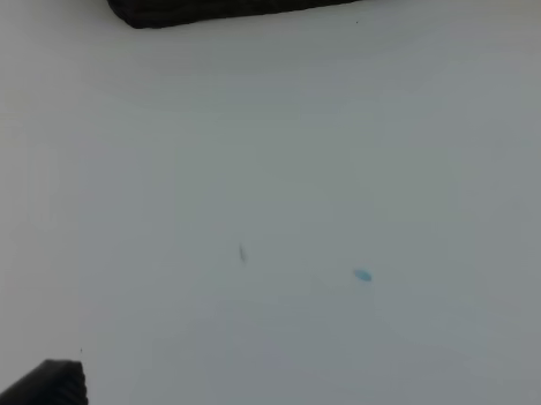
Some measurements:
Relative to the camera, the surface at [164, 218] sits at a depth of 426 mm.
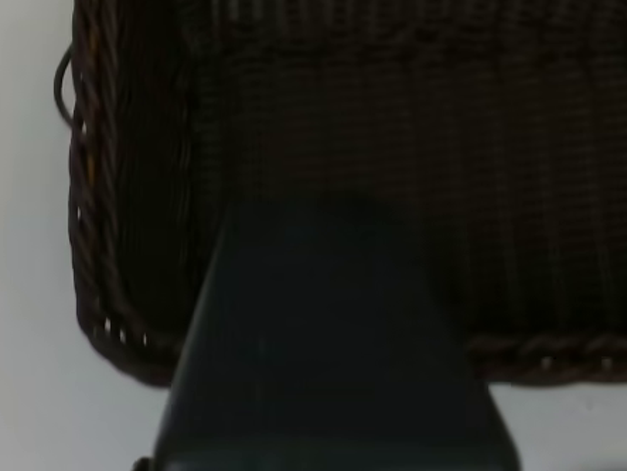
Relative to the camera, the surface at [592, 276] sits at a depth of 379 mm.
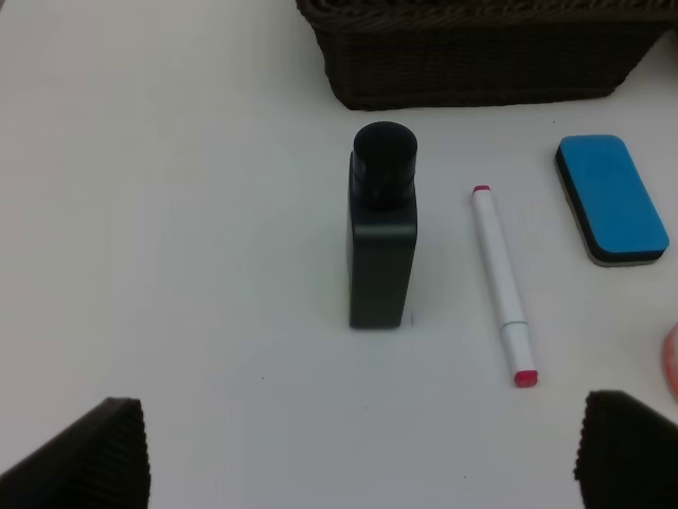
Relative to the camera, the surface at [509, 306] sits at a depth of 411 mm.
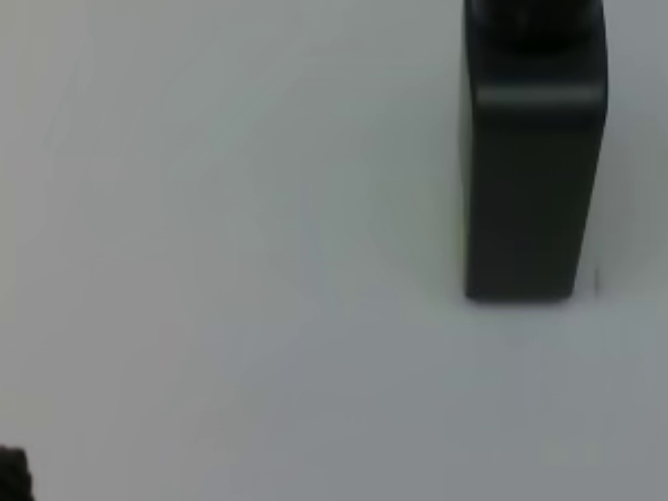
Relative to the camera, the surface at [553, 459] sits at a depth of 387 mm.
